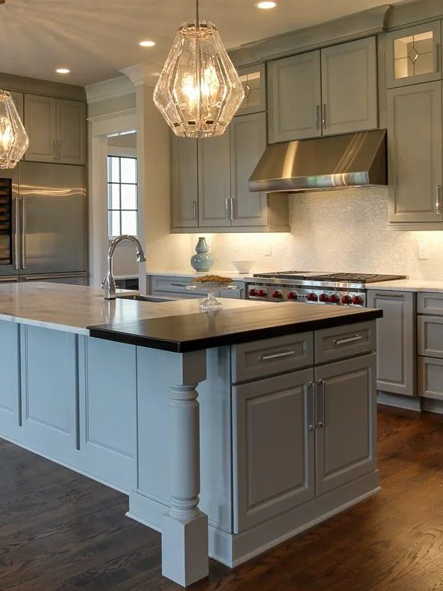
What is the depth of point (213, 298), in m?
3.232
